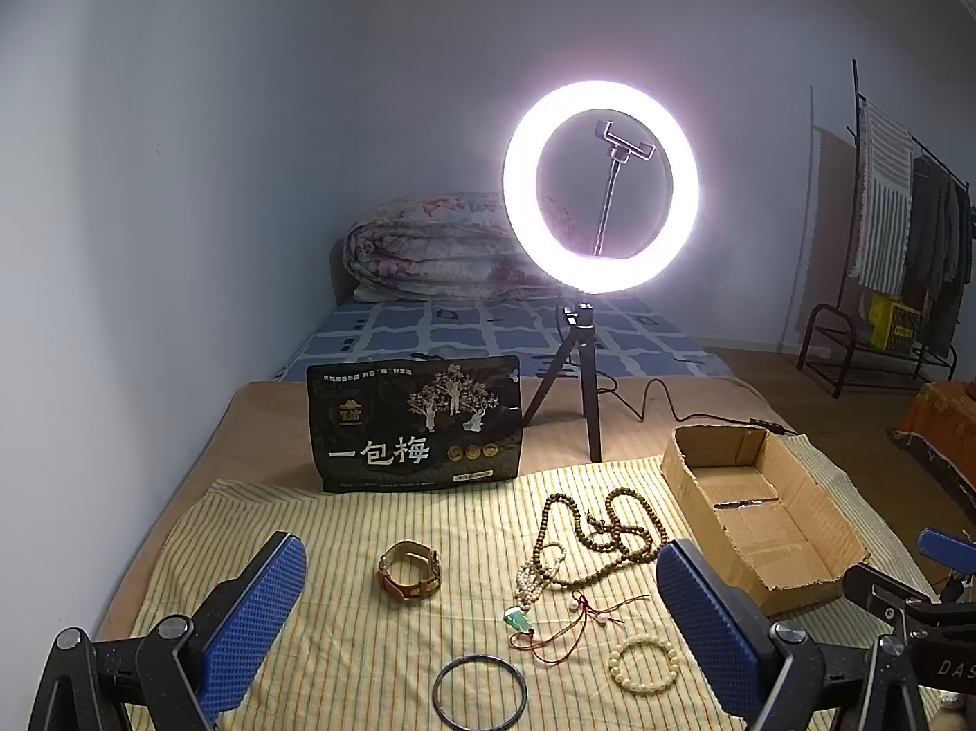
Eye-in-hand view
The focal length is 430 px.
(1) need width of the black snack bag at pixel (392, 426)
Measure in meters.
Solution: 0.14 meters
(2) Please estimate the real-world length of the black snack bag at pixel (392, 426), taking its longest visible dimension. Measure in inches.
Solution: 9 inches
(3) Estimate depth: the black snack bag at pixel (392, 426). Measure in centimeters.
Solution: 45 centimeters
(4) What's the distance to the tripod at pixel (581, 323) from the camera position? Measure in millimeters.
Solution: 504 millimeters
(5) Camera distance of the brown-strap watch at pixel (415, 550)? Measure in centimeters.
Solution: 39 centimeters
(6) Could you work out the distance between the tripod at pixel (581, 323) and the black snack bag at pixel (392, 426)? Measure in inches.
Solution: 10 inches
